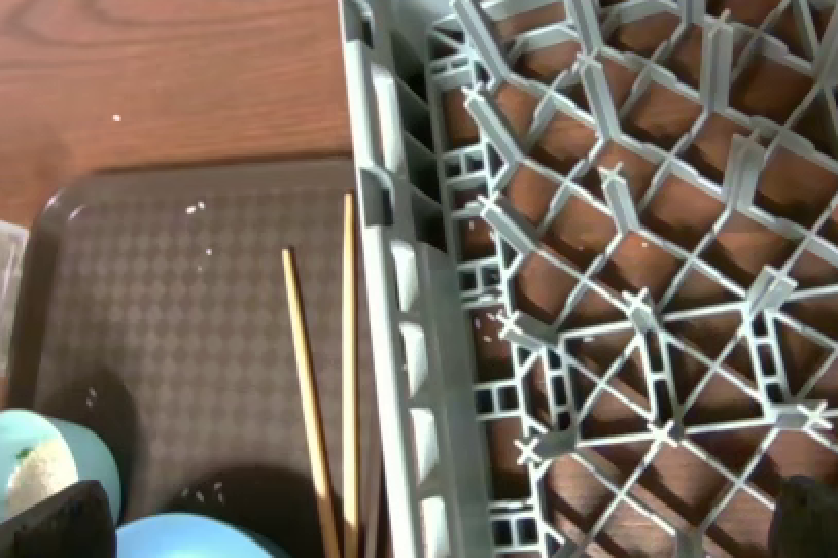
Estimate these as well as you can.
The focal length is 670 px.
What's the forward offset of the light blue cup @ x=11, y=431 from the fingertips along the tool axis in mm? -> 283
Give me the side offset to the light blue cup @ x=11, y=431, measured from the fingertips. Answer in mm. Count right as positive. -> -287
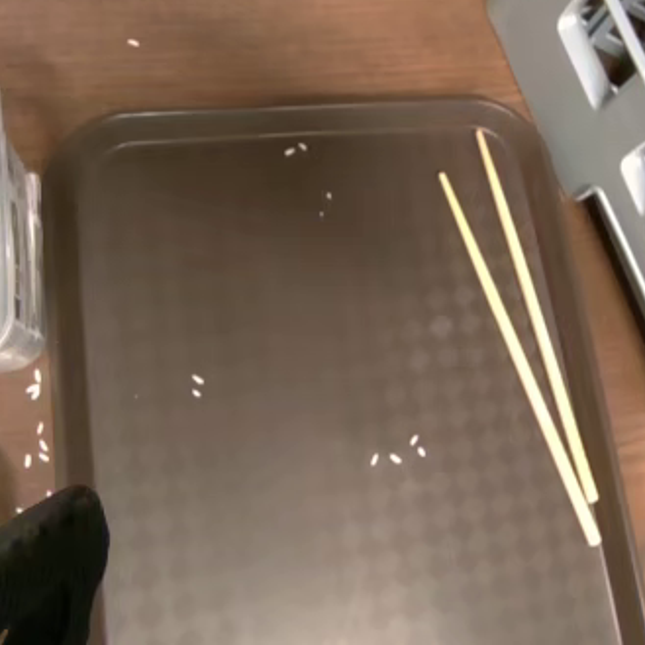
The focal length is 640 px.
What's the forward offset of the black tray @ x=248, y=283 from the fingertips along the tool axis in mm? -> 255
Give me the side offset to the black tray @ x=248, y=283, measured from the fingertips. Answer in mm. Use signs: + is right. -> -80
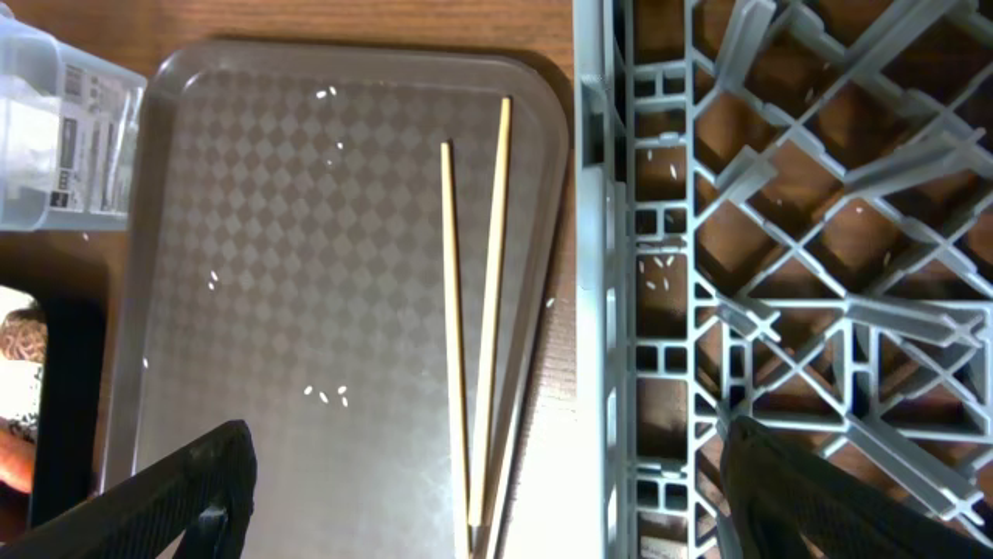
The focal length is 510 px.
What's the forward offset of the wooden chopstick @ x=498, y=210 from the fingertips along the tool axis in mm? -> 197
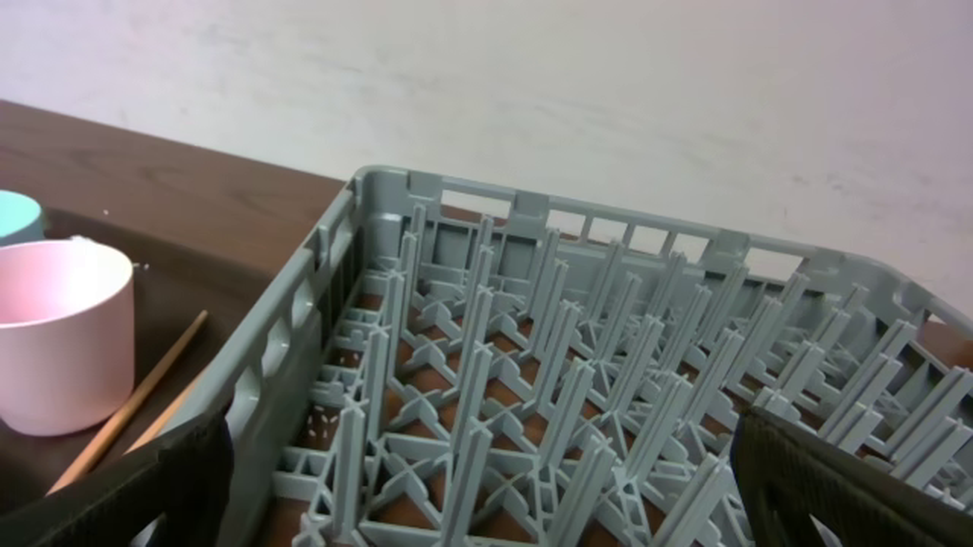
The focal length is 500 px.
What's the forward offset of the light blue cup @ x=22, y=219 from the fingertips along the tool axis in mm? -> 192
